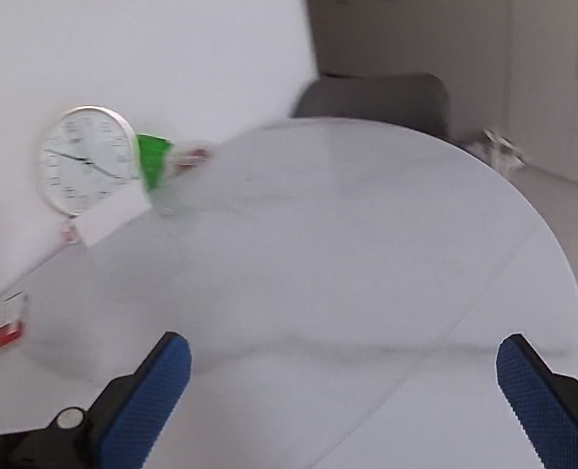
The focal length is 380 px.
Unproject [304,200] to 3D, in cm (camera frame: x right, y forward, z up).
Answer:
(3.1, 77.0, 6.9)

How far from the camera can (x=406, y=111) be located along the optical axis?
3.231ft

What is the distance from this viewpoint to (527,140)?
5.876 feet

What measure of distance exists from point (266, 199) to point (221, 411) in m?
0.46

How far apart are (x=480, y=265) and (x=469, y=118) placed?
1.88 meters

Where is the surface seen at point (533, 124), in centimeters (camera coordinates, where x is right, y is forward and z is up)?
(131.9, 170.8, 62.1)

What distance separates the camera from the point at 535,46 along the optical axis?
4.747 ft

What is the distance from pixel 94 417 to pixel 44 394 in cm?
64.1

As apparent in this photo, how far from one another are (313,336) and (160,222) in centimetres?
49.0

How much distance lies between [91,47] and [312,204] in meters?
0.64

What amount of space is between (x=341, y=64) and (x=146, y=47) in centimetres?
219.0

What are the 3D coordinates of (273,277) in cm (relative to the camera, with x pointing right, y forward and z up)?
(-2.6, 62.5, -7.0)

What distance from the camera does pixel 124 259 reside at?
0.76m

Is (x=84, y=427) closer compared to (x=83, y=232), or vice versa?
(x=84, y=427)

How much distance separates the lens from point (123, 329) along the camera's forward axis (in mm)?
605

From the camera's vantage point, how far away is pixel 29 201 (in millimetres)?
768

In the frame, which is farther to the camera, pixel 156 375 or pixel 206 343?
pixel 206 343

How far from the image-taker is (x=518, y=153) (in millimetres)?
1847

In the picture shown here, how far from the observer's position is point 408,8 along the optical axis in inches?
76.17

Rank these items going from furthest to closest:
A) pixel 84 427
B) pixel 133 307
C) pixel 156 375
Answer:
pixel 133 307 → pixel 156 375 → pixel 84 427

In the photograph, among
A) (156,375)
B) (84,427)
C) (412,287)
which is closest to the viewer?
(84,427)

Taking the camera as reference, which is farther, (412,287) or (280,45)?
(280,45)

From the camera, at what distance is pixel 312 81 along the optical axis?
116.8cm
